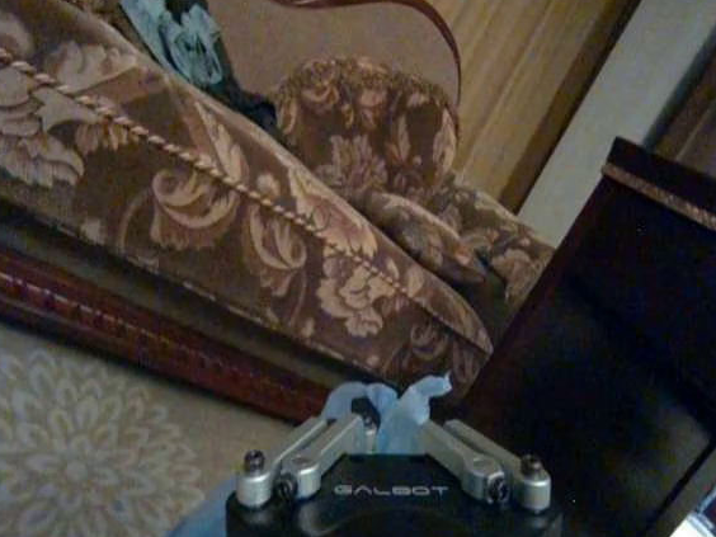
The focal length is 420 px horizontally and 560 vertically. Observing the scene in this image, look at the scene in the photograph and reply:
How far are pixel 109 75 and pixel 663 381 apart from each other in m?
0.835

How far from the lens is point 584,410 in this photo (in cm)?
58.7

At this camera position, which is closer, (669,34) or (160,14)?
(160,14)

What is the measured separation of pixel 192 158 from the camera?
0.672m

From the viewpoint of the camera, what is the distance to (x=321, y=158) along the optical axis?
1392 mm

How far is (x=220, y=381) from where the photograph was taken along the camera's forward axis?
35.81 inches

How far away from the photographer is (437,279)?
123.4cm

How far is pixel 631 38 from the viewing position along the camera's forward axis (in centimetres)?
241.5

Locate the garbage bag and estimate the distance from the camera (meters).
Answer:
(384,410), 0.191 meters

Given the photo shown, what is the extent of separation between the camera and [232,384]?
0.926 meters

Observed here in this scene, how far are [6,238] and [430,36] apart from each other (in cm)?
169.7

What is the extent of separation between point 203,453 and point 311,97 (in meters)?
0.883

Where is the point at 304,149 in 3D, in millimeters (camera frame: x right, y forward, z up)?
(-177, 1357, 295)

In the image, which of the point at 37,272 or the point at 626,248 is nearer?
the point at 626,248

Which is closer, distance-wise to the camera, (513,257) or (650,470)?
(650,470)

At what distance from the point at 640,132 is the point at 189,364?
2435 millimetres

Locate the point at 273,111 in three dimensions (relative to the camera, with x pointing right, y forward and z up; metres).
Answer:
(-0.271, 1.323, 0.380)

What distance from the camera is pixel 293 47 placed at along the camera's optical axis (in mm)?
1532
